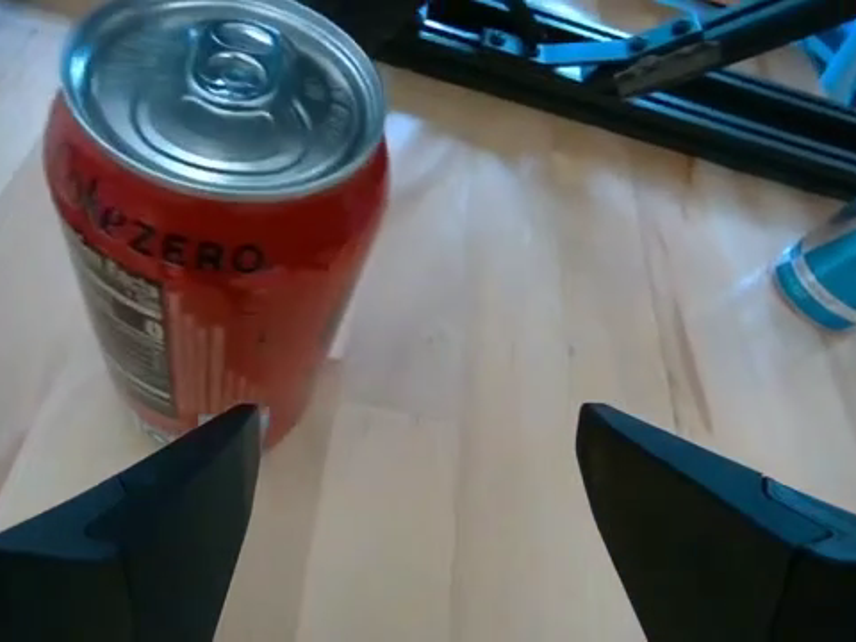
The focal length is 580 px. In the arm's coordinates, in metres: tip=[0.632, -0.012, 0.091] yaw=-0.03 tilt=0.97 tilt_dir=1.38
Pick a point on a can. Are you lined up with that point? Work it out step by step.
Can: pixel (214, 150)
Where the gripper would land if it went straight down: (327, 544)
Gap right in the picture ~ -0.042 m
Gap up in the picture ~ 0.030 m
Picture right, in the arm's axes = (cos(yaw), sin(yaw)) = (cos(-0.03), sin(-0.03)) = (1.000, -0.030)
Picture up, in the arm's axes = (-sin(yaw), cos(yaw)) = (0.030, 1.000)
Move = gap right * picture right + gap up * picture up = -0.042 * (1.000, -0.030) + 0.030 * (0.030, 1.000) = (-0.041, 0.031) m
Goal = tip + move = (0.632, -0.012) + (-0.041, 0.031) = (0.591, 0.019) m
Length of the move = sqrt((-0.041)**2 + 0.031**2) = 0.051 m
Lined up (within 0.02 m)? 0.051 >= 0.02, so no
